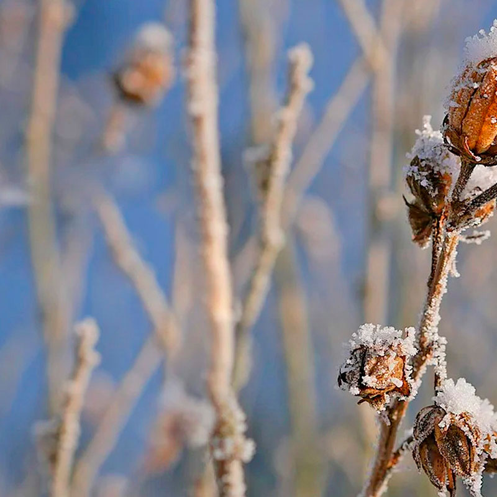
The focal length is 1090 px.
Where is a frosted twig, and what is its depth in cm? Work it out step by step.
Pixel: (273, 204)
Opposite edges: (235, 389), (303, 43)
Size in pixels = √((303 − 235)² + (389 − 43)²) = 353 px
Real size ≈ 7.6 cm
Depth = focal length × real size ÷ size in pixels = 1090 × 7.6 ÷ 353 = 23.5 cm
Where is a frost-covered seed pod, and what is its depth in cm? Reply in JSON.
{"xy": [496, 92], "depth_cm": 18.1}
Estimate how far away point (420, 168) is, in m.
0.195
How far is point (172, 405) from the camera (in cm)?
28.8
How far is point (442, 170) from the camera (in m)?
0.194
